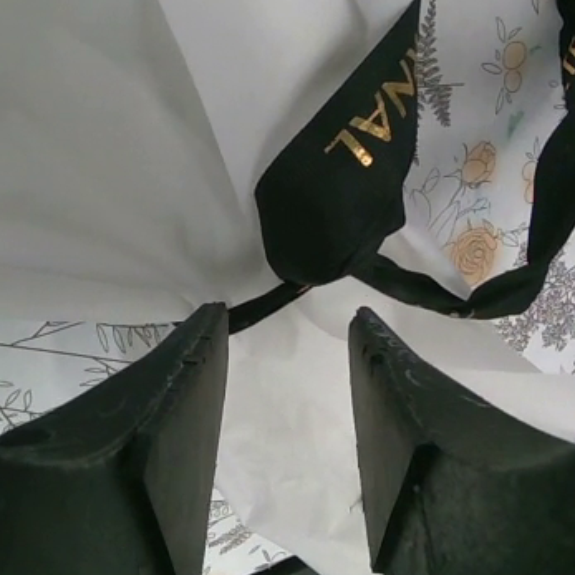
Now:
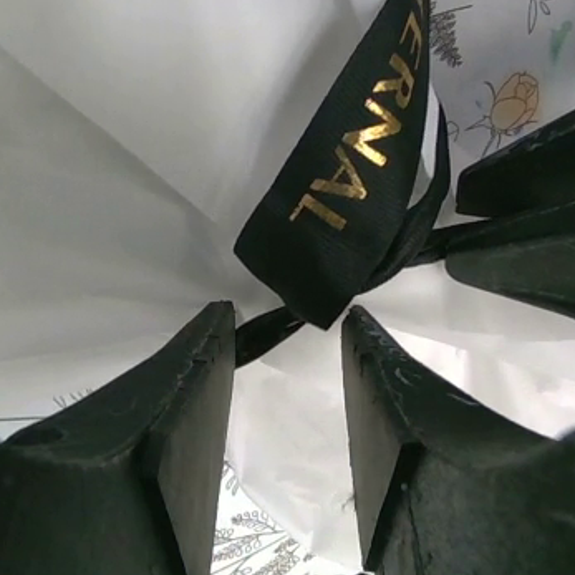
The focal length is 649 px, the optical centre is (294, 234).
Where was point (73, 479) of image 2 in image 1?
on the gripper
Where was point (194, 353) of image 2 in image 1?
on the gripper
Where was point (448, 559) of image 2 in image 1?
on the gripper
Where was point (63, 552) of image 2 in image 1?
on the gripper
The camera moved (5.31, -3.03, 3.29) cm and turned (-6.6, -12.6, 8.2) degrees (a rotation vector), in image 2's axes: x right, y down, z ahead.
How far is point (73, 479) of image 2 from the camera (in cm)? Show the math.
Match in image 1: it moves with the camera, so can't triangulate
Depth ≈ 4.4 cm
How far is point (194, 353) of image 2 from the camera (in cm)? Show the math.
Match in image 1: it moves with the camera, so can't triangulate
Depth ≈ 10.8 cm
